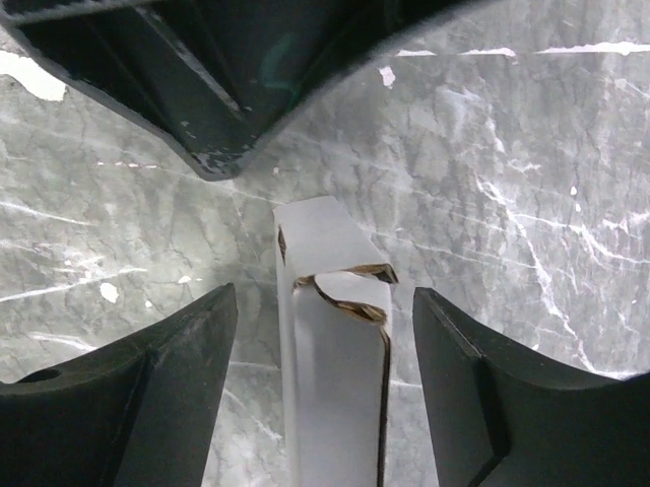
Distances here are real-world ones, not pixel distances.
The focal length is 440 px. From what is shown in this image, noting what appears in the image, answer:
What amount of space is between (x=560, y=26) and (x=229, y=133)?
0.170 metres

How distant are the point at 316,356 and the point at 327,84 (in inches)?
2.51

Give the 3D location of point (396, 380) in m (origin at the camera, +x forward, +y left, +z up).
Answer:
(0.232, -0.038, -0.073)

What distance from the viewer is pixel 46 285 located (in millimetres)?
170

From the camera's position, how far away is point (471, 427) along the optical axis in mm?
86

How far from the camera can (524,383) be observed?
0.062m

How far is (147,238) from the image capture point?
0.575 ft

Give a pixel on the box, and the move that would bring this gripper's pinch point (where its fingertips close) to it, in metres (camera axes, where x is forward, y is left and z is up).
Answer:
[335, 355], offset (-0.044, -0.002, -0.009)

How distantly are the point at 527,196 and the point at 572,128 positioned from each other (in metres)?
0.040

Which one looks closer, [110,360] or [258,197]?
[110,360]

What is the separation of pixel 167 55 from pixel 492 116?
15.6 cm

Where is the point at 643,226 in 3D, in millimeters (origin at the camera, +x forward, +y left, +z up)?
(249, -187, 10)

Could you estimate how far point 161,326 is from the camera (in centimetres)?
10.8

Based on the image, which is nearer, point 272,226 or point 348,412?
point 348,412

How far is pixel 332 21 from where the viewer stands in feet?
0.281

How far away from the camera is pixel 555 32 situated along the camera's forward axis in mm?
196

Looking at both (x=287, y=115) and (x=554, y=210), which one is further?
(x=554, y=210)

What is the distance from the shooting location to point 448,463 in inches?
4.16
